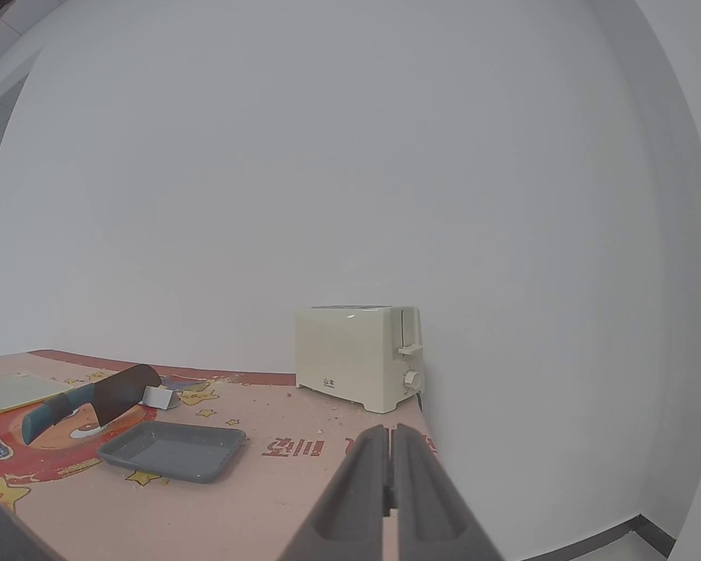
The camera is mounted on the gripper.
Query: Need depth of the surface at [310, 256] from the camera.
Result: approximately 67.4 centimeters
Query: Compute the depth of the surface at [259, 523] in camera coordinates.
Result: approximately 18.3 centimeters
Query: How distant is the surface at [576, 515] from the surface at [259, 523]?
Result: approximately 101.3 centimeters
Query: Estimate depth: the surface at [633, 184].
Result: approximately 60.5 centimeters
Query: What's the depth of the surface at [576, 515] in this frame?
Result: approximately 55.7 centimeters
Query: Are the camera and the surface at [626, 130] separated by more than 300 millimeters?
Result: yes
